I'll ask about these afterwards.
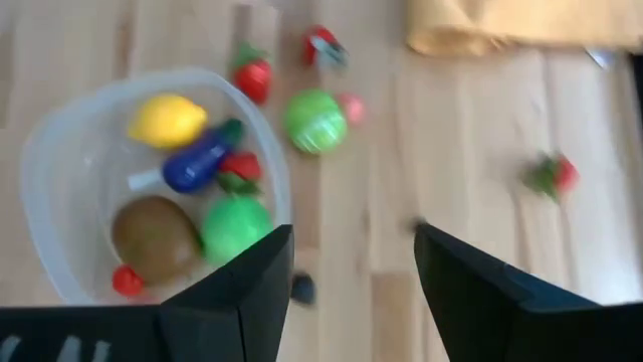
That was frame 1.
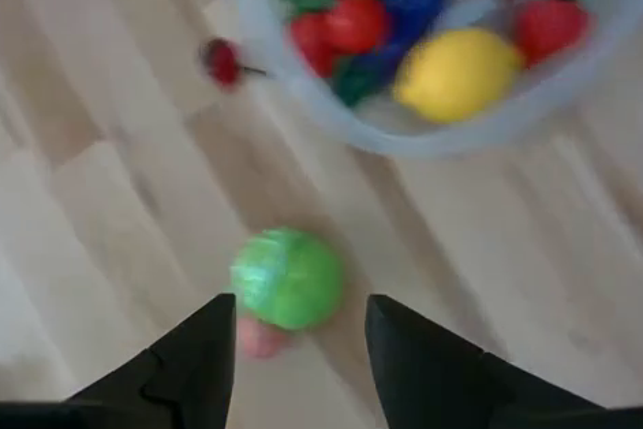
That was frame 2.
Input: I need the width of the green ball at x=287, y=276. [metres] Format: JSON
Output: {"result_m": 0.056}
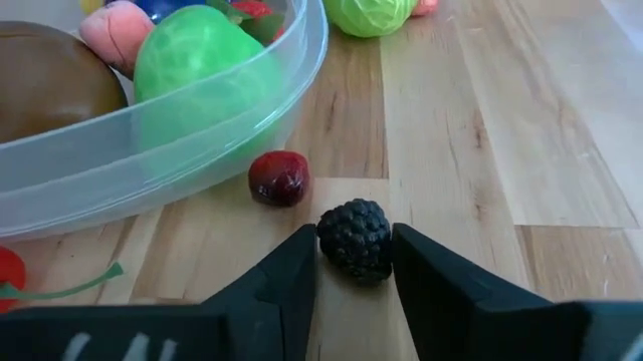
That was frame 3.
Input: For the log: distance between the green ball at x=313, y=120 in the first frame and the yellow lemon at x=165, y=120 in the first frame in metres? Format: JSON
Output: {"result_m": 0.111}
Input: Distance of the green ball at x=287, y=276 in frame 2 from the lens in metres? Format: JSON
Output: {"result_m": 0.206}
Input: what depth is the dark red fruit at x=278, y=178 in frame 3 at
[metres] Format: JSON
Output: {"result_m": 0.114}
